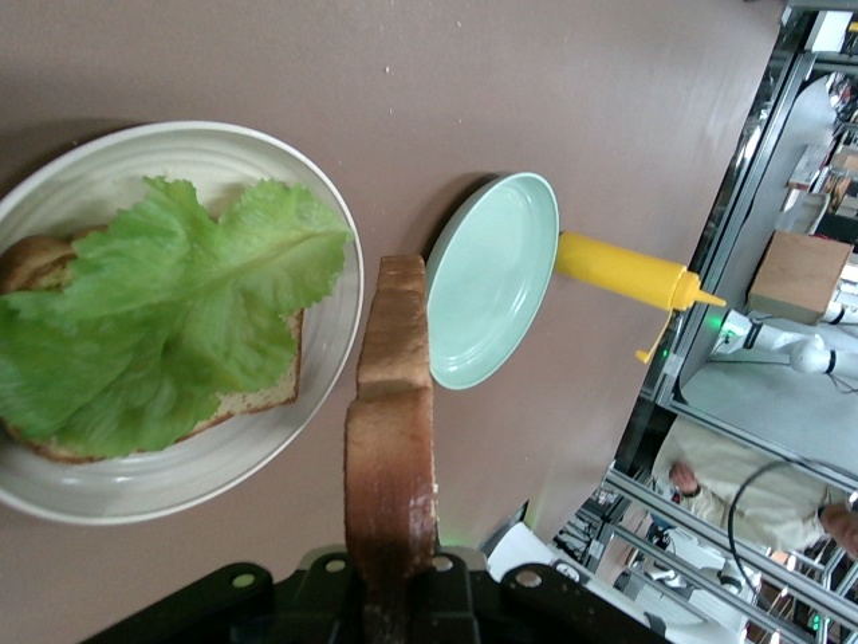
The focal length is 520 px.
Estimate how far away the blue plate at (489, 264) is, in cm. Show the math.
Real size ~ 20.1 cm
Opposite edges: (435, 379), (537, 176)
Size in the image = sqrt((537 - 435)**2 + (379 - 176)**2) = 227 px
Distance from the camera = focal length * real size / size in the image = 520 * 20.1 / 227 = 46.0 cm
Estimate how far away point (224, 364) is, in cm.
24.9
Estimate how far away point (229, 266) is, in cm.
24.2
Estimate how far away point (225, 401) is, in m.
0.28
